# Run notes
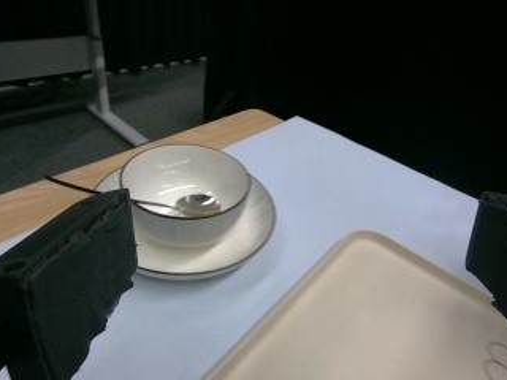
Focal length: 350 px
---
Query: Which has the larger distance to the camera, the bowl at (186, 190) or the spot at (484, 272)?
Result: The bowl at (186, 190).
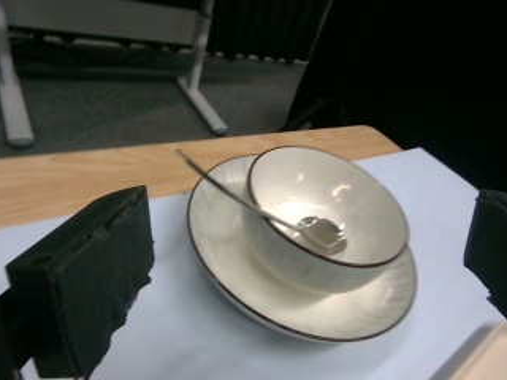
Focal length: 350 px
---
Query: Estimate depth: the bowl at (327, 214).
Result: 27.1 centimeters.
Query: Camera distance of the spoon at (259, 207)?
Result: 20.0 centimeters.
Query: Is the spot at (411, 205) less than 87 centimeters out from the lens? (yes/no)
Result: Yes.
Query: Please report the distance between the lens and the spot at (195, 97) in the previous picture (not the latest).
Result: 217.7 centimeters.
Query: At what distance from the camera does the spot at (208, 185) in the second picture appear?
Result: 27.3 centimeters.
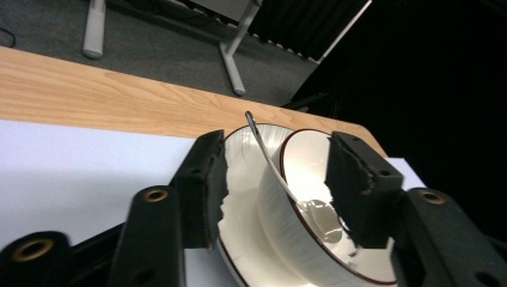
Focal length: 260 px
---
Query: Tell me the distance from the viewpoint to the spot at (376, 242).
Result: 8.5 centimeters.
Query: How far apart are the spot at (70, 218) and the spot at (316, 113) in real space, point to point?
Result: 144.2 centimeters.
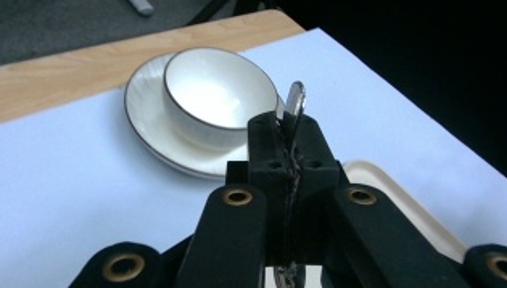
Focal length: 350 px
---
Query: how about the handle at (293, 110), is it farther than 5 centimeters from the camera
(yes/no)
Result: Yes.
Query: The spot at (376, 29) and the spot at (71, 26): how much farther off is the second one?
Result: 23.3 centimeters.
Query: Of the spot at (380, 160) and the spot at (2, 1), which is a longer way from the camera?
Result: The spot at (2, 1).
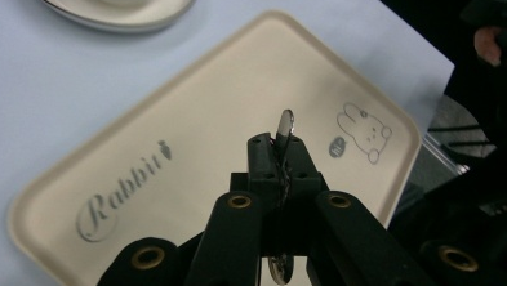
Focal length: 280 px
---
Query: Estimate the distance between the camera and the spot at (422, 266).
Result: 5.9 centimeters.
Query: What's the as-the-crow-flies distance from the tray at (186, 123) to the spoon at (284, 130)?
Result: 18.4 centimeters.
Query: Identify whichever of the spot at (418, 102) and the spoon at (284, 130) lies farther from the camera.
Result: The spot at (418, 102).
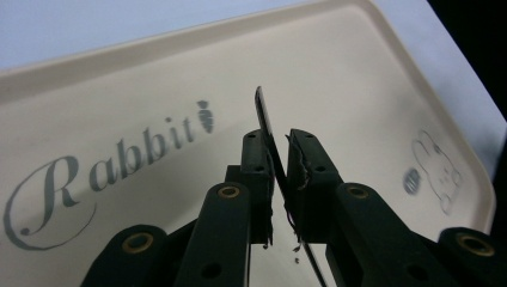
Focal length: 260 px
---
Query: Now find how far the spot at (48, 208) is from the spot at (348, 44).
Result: 26.2 centimeters.
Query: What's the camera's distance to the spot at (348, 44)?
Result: 25.4 centimeters.
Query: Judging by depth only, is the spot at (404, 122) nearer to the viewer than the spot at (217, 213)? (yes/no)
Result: No.
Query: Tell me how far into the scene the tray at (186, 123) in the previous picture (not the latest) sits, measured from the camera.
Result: 27.7 centimeters.
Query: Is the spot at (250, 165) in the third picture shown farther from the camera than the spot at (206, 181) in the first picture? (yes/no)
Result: No.
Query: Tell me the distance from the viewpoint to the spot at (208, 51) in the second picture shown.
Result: 223.3 centimeters.
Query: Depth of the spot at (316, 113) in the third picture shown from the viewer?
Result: 149.4 centimeters.
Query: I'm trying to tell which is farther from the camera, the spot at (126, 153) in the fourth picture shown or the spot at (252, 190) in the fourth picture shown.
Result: The spot at (126, 153) in the fourth picture shown.
